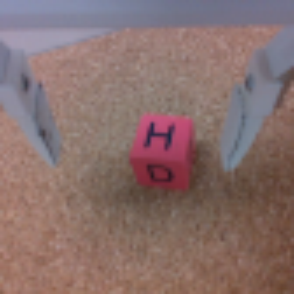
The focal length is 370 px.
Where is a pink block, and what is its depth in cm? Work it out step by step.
Pixel: (162, 152)
Edge pixels: (162, 117), (162, 187)
Span in pixels = 187 - 117 = 70 px
True span ≈ 4.6 cm
Distance from the camera = focal length · true span / span in pixels = 370 · 4.6 / 70 = 24.3 cm
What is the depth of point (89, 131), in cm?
29.1
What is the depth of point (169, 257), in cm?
21.9
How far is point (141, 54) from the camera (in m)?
0.34
